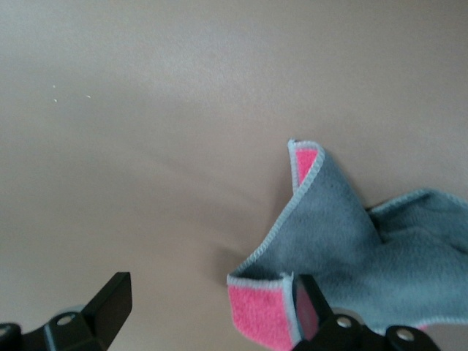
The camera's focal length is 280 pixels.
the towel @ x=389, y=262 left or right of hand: Right.
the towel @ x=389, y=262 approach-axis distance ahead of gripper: 0.6 centimetres.
